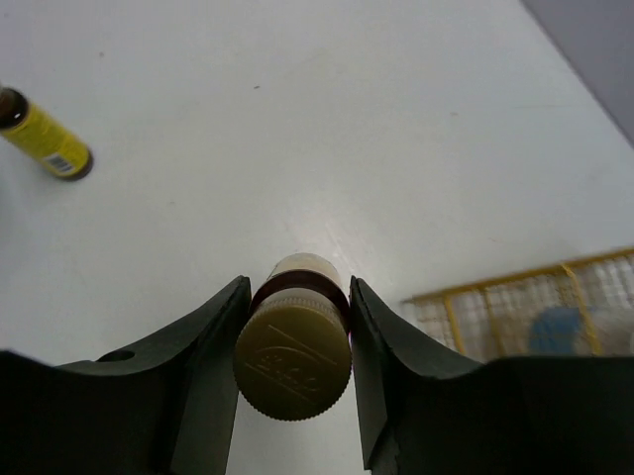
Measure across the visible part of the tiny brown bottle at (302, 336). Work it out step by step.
Physical size ≈ 3.0 cm
Opposite edges: (236, 340), (348, 334)
Apparent size = sqrt((348 - 236)^2 + (340 - 334)^2) = 112 px
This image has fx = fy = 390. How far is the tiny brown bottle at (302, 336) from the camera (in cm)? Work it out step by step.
Depth = focal length * physical size / apparent size = 390 * 3.0 / 112 = 10.4 cm
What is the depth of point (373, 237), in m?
0.408
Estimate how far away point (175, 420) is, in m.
0.072
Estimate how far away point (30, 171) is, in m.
0.403
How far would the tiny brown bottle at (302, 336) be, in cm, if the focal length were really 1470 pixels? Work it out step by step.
Depth = focal length * physical size / apparent size = 1470 * 3.0 / 112 = 39.4 cm
